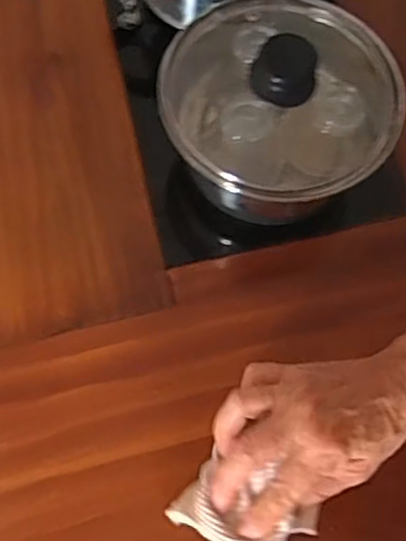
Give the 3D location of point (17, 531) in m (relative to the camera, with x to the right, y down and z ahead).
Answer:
(-0.117, 0.164, 0.429)

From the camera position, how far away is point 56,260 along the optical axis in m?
0.48

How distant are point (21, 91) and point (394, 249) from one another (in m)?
0.33

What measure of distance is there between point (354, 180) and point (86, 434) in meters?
0.24

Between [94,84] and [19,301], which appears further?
[94,84]

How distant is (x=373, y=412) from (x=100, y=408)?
0.18 meters

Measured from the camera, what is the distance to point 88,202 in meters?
0.49

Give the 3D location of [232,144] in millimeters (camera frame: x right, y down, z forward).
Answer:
(20, -84, 426)

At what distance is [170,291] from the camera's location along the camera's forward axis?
478 mm

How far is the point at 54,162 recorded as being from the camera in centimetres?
50.6

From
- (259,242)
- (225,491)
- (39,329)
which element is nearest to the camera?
(225,491)

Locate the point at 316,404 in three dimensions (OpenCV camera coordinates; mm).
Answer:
(69, 81, 404)

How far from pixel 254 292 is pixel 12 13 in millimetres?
323

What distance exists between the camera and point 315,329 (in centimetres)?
47.2

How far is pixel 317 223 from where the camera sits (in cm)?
50.1

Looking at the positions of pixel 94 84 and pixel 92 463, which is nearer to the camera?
pixel 92 463

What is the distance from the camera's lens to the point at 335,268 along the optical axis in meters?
0.48

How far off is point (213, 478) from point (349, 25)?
321 mm

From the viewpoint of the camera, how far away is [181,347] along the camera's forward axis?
46.8 centimetres

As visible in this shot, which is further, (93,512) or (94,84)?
(94,84)

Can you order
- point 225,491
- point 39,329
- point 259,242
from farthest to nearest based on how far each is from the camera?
point 259,242
point 39,329
point 225,491

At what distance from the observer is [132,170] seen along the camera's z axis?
0.51 m

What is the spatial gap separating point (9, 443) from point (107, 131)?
0.24 metres
